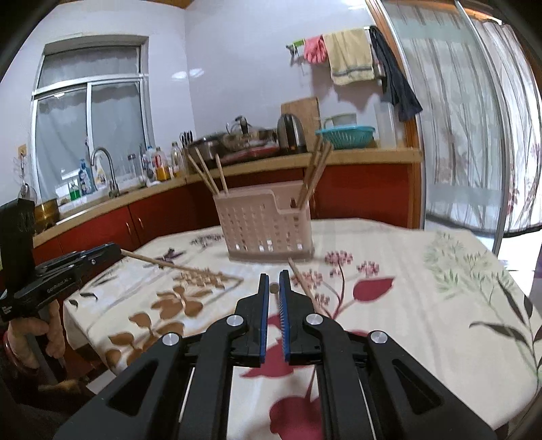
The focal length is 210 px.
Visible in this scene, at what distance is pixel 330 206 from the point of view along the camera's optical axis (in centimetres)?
69.4

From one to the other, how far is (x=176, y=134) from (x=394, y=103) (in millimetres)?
1643

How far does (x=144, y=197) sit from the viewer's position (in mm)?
881

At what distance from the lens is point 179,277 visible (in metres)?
0.405

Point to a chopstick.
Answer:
(180, 267)

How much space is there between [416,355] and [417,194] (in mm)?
900

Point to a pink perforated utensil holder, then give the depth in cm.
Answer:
(264,225), 37.8 cm

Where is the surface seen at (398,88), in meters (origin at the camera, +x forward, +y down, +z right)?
(0.699, -0.683, 0.612)

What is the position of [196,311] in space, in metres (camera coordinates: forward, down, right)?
(0.292, 0.131, -0.120)

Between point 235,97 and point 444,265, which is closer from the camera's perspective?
point 444,265

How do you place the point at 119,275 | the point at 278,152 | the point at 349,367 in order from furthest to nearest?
the point at 278,152 > the point at 119,275 > the point at 349,367

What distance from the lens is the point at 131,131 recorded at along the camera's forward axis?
1.333m

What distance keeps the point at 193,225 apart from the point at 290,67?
1.173 meters

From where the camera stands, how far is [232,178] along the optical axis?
0.891 meters

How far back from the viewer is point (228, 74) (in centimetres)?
127.7

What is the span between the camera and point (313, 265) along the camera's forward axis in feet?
1.221

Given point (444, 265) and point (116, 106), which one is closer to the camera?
point (444, 265)

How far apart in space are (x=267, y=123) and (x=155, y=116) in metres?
0.964

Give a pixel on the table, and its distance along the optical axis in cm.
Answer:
(440,271), 26.0 cm

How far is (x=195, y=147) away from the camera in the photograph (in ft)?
3.796
